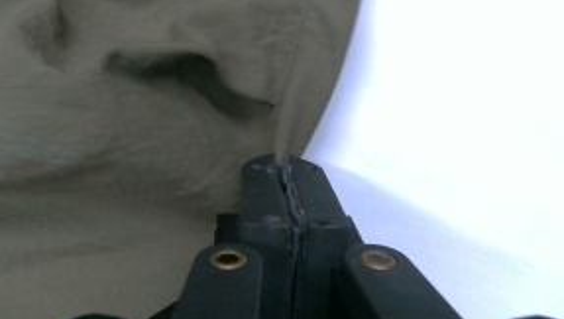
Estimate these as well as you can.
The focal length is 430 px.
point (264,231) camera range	0.079 meters.
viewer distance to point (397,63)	0.161 meters.
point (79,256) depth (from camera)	0.126 meters.
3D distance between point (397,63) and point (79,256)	0.128 meters.
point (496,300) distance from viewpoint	0.146 meters.
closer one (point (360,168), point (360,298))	Point (360,298).
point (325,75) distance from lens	0.144 meters.
